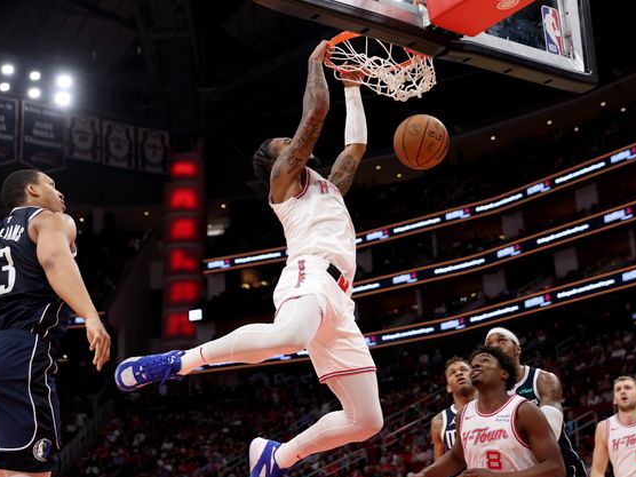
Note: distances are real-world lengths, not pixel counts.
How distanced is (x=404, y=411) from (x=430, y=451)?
410 cm

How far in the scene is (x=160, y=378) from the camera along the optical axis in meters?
5.46

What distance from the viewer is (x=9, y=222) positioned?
4.61 meters

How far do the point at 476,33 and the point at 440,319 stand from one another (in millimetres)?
25844

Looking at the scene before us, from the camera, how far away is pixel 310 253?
5940mm

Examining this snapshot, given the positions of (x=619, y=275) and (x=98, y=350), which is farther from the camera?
(x=619, y=275)

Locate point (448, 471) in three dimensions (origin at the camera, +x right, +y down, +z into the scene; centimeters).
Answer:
(76, 136, 547)

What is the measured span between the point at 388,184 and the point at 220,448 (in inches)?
551

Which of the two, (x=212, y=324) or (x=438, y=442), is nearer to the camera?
(x=438, y=442)

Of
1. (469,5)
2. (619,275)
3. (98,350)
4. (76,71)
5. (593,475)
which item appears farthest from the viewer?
(76,71)

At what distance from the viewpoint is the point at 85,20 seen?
3465 cm

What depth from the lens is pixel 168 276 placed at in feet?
115

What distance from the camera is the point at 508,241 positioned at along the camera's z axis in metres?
32.5

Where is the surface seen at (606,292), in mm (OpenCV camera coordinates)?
(8696, 1623, 28566)

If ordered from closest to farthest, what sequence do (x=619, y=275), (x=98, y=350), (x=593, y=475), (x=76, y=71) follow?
(x=98, y=350) → (x=593, y=475) → (x=619, y=275) → (x=76, y=71)

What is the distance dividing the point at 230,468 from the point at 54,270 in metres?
24.6

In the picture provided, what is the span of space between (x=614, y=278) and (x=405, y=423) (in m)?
7.71

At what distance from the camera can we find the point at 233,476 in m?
26.9

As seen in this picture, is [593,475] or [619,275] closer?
[593,475]

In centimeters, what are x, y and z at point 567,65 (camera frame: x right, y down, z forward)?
(211, -146, 801)

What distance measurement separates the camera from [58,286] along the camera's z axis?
428cm

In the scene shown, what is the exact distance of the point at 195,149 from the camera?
119 feet

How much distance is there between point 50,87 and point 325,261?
94.5 ft
